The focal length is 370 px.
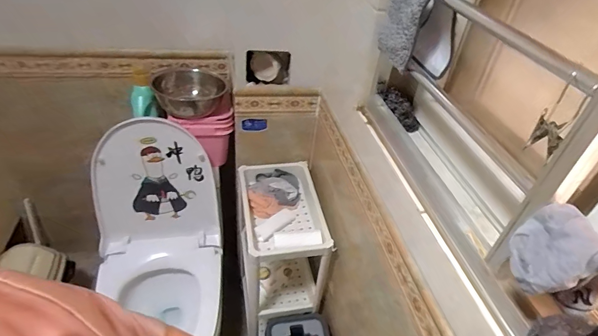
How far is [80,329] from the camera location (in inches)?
10.04

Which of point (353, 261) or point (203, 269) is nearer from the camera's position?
point (353, 261)

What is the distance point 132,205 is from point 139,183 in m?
0.092

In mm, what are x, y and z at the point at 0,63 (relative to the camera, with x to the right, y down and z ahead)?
(-1025, -359, 1290)

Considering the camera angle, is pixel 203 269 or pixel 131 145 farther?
pixel 203 269

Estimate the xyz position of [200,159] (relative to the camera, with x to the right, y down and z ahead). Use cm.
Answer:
(-31.6, -2.8, 119.4)

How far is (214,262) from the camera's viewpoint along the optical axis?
1329 millimetres

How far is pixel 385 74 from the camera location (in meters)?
0.768

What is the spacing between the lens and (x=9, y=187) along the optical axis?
154.8 centimetres

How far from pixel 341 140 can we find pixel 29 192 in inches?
54.08

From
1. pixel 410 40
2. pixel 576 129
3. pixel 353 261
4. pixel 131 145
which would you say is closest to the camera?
pixel 576 129

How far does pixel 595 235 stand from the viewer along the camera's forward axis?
35.2 cm

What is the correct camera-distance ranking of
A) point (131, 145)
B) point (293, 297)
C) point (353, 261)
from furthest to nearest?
point (293, 297), point (131, 145), point (353, 261)

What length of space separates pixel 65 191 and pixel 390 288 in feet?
4.675

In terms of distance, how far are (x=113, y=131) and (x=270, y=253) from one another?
1.988ft

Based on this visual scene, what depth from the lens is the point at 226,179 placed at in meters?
1.438

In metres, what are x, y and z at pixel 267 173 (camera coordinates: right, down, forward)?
(-0.107, 0.018, 1.257)

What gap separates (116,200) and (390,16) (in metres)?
1.033

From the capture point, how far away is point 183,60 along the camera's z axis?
1.249 meters

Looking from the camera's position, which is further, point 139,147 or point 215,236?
point 215,236

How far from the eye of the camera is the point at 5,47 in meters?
1.286

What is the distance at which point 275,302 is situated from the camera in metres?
1.263

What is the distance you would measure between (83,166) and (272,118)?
35.61 inches
